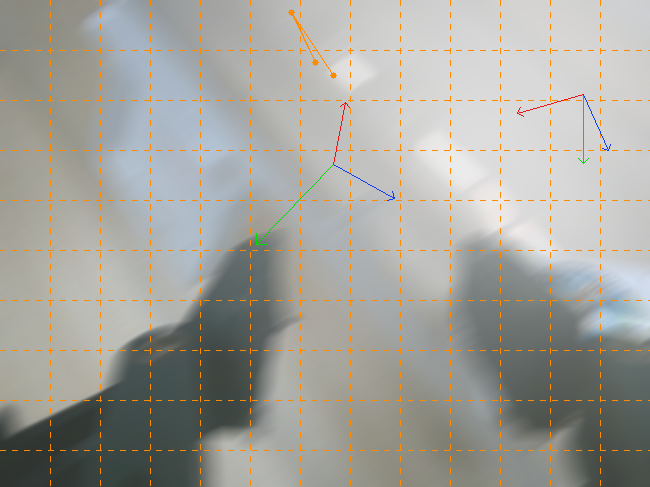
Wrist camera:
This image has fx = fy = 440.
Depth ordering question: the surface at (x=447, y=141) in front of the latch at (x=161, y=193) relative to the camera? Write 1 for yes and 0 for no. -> 0
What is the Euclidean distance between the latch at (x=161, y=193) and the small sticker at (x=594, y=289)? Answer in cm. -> ~13.5 centimeters
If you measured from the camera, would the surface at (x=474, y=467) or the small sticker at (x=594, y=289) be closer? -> the small sticker at (x=594, y=289)
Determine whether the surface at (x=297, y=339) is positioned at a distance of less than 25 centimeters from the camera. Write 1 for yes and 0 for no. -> 1
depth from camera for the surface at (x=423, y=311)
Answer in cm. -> ~18.8 centimeters
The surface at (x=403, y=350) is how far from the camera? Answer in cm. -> ~18.4 centimeters
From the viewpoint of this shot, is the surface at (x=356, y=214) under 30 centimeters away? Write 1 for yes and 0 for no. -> 1
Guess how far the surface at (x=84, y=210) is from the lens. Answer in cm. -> ~21.4 centimeters
